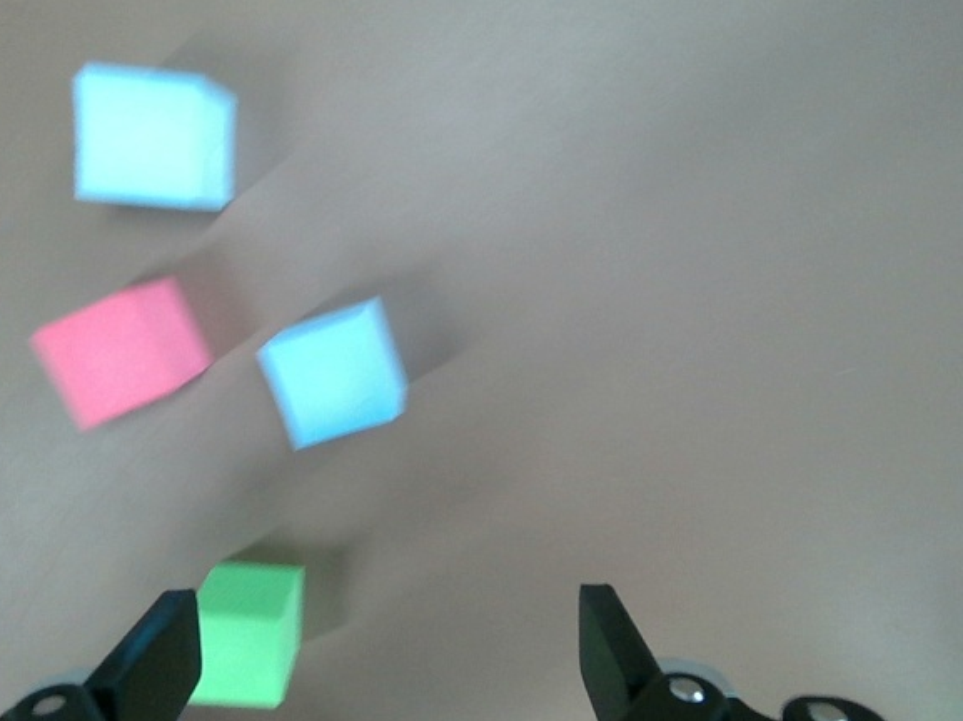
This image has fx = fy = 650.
1. The green block @ column 249, row 601 would fall on which page of a book spread, right or left, if the image is printed mirrored?
Right.
2. If the gripper ignored the item closer to the image's bottom edge, which of the green block @ column 249, row 601 or the pink block @ column 126, row 351 would it pick?
The pink block.
